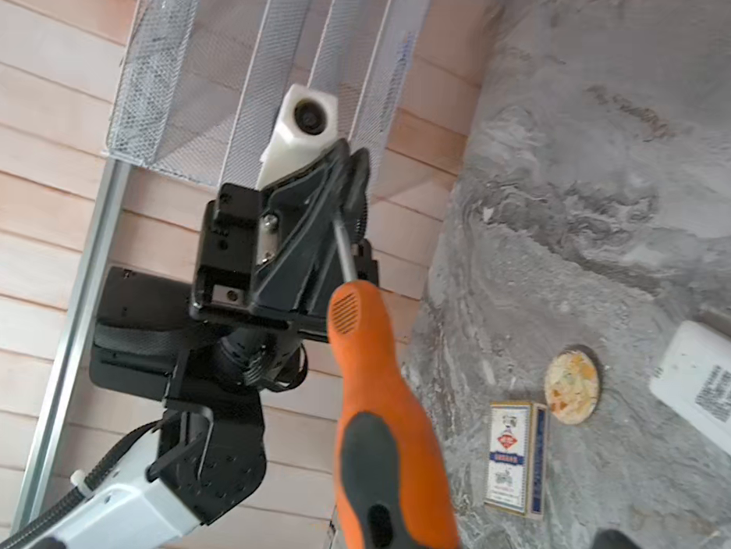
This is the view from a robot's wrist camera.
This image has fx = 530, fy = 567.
Where along the depth axis is the point at (472, 281), counting from the camera (centimeters)?
About 63.0 centimetres

What is the distance between the point at (18, 150) and the point at (359, 168), measured point to point (centimeters)?
About 58.3 centimetres

Straight-line distance, the point at (36, 265) to the point at (48, 429) (centimeters)?
About 19.6 centimetres

Which is closer to where the photo was taken from, the point at (36, 265) or the point at (359, 168)?
The point at (359, 168)

How far from the point at (472, 281) is the point at (530, 108) (centimeters)?
About 19.7 centimetres

Would you say the point at (438, 399) sits under 30 centimetres away from the camera?
No

How far away does the point at (48, 429) sit from the point where this was shot (centimeters)?
About 63.1 centimetres

